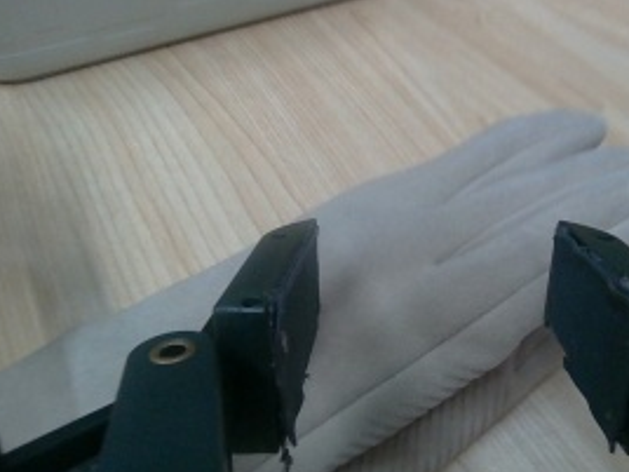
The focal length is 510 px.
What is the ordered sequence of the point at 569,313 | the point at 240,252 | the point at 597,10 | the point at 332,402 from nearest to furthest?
the point at 569,313
the point at 332,402
the point at 240,252
the point at 597,10

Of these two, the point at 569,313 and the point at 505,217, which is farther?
the point at 505,217

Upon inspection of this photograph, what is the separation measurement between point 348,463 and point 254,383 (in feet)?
0.23

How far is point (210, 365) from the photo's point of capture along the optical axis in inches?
2.75

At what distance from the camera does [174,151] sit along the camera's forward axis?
22.9cm

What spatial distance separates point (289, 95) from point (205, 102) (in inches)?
1.56

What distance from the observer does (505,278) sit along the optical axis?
12.9 centimetres

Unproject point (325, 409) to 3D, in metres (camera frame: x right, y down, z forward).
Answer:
(0.003, 0.044, 0.128)

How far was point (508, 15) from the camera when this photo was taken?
290mm

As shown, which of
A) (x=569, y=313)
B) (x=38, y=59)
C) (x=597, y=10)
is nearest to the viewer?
(x=569, y=313)

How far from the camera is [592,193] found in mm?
153

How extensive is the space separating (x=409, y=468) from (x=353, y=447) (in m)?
0.02

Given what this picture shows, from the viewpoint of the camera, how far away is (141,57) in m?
0.28

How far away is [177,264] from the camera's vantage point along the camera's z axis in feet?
0.62

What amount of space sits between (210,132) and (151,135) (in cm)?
2.6

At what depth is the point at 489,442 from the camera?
0.14 metres

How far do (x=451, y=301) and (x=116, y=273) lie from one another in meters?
0.12

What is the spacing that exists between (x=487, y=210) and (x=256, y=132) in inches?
4.67

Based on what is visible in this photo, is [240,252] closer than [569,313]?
No

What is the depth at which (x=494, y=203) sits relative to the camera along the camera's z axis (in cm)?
15.5

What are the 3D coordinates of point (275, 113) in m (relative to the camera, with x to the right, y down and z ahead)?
(-0.017, -0.057, 0.241)

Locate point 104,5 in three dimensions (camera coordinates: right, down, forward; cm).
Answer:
(-9.7, -10.8, 25.4)

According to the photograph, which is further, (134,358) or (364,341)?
(364,341)
